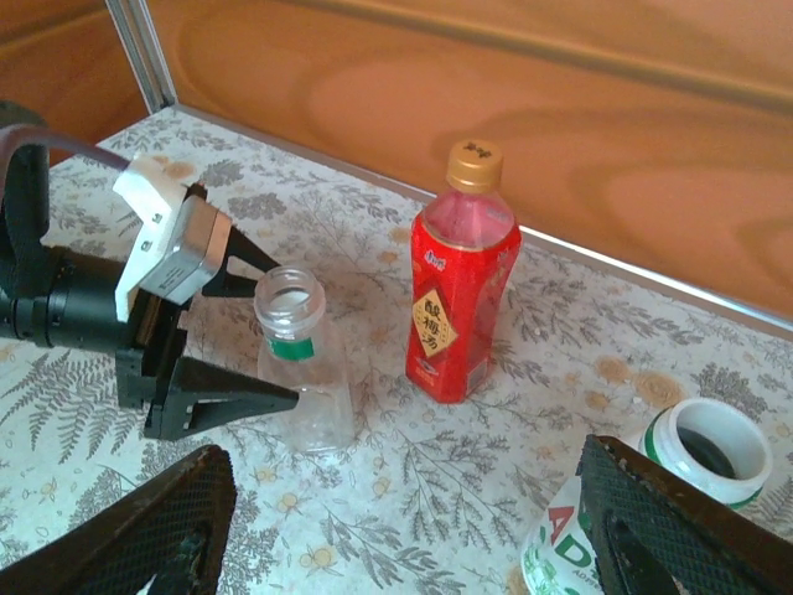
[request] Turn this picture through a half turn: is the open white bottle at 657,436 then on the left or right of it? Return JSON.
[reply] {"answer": "left"}
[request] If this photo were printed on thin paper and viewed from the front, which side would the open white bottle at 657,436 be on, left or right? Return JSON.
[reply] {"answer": "right"}
